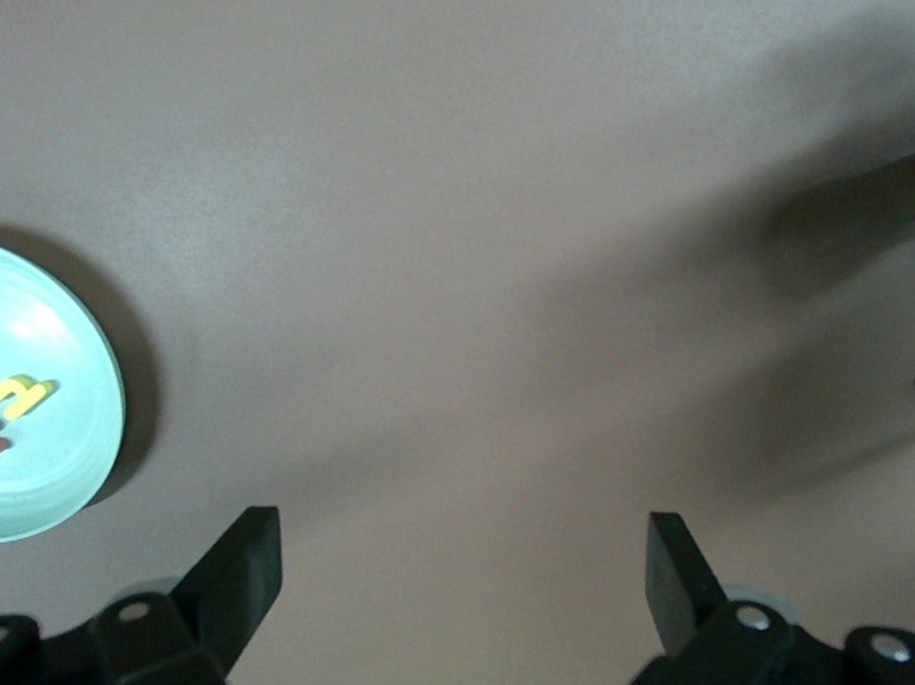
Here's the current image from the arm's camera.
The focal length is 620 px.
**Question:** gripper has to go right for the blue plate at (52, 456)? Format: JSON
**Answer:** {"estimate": false}

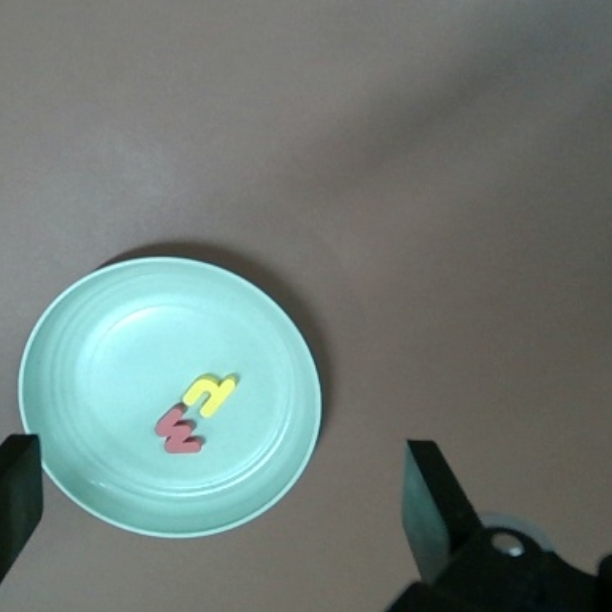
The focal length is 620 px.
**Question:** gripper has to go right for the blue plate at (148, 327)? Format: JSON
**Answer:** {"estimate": false}

